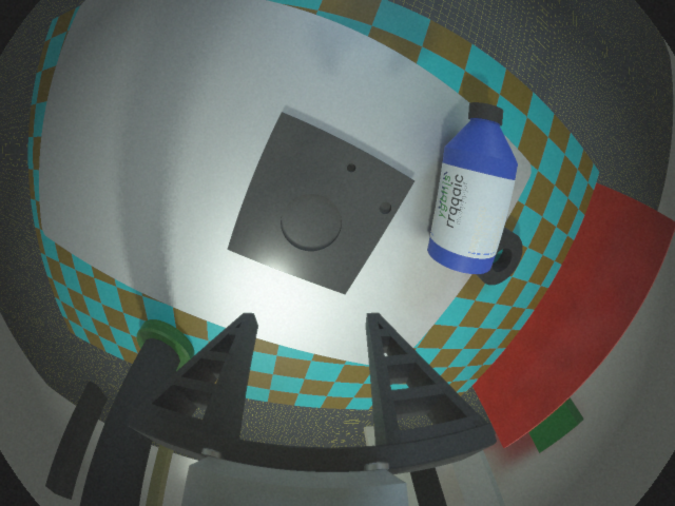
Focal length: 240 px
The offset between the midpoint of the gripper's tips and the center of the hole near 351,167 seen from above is 0.05 m.
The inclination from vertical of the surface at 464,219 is 45 deg.
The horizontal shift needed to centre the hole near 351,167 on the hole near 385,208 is 0.05 m.
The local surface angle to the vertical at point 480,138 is 35 deg.
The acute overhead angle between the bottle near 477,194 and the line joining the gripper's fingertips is 87 deg.
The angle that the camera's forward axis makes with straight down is 28 deg.
